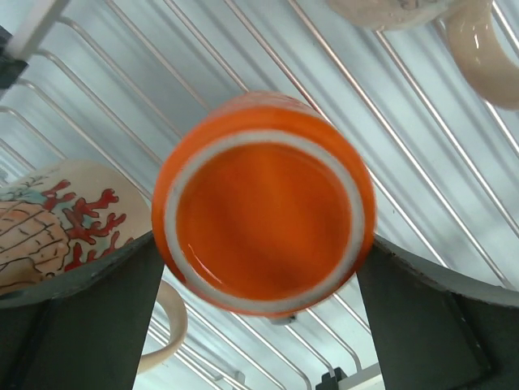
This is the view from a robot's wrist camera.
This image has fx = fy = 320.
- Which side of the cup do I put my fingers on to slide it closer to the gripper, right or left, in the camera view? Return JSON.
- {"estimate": "right"}
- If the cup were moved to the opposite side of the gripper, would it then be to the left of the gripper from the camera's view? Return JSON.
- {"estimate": "yes"}
